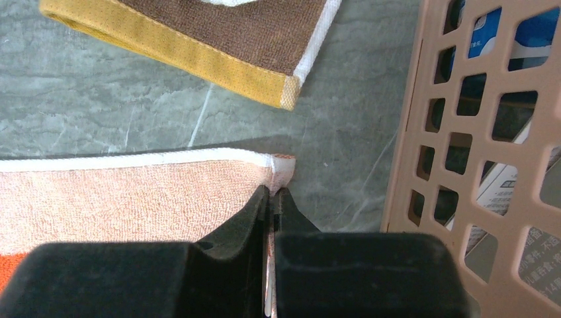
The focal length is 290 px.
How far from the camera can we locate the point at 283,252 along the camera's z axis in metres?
0.034

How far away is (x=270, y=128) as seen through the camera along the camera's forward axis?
14.8cm

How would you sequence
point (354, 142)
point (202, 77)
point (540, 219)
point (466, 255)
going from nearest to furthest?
point (540, 219) → point (466, 255) → point (202, 77) → point (354, 142)

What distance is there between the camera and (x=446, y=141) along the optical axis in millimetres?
110

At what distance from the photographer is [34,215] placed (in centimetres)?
15.1

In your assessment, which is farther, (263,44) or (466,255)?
(263,44)

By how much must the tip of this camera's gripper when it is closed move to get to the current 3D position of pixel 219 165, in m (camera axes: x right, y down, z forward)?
(-0.029, -0.014, 0.000)

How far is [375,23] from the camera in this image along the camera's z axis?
141mm

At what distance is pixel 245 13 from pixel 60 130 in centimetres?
11.2

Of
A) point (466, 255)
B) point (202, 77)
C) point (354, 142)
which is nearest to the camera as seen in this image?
point (466, 255)

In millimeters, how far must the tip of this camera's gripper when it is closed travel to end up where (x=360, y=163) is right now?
48

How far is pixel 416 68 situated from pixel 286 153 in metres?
0.076

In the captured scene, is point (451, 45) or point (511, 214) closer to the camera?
point (511, 214)

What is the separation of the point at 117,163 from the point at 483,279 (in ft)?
0.541

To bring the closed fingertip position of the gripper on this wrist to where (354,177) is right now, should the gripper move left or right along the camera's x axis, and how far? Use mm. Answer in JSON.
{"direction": "right", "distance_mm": 43}

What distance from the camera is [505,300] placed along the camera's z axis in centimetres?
7.7

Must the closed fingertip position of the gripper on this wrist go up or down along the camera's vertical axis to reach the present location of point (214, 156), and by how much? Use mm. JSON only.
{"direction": "up", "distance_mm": 20}

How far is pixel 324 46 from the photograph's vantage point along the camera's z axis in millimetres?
142

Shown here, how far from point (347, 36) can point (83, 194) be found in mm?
160

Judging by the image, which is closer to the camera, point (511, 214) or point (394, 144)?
point (511, 214)

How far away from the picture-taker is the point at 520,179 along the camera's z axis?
77mm

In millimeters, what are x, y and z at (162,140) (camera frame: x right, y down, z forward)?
(-64, -9, 148)

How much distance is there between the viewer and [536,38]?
0.083 metres

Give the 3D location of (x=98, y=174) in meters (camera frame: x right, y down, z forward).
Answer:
(-0.098, 0.009, 0.149)

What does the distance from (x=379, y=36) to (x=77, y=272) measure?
15.0 cm

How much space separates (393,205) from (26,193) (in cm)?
19.3

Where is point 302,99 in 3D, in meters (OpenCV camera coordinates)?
(0.009, -0.030, 0.146)
